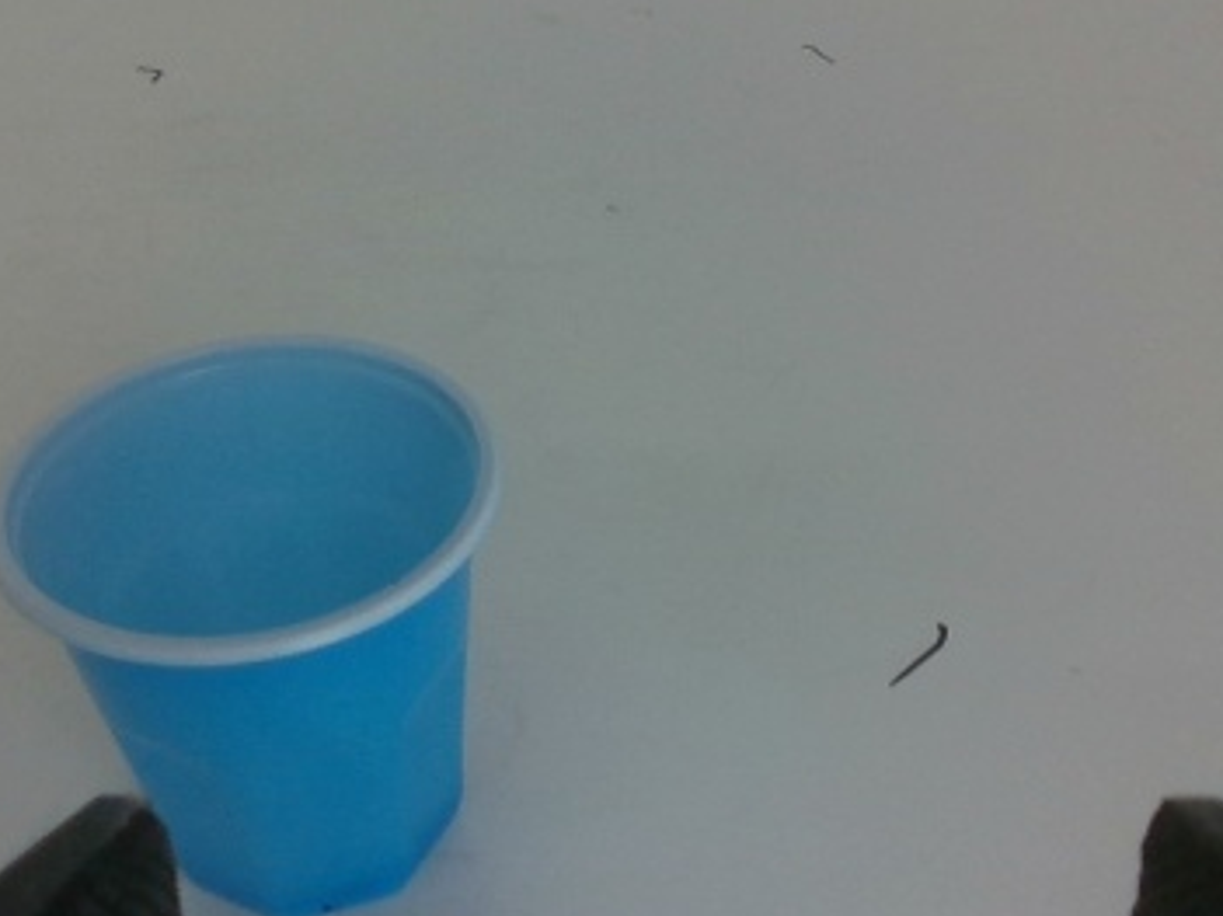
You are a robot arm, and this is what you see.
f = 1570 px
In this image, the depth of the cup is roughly 26.6 centimeters.
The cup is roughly 6.4 centimeters across.
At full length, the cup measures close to 9.1 centimeters.
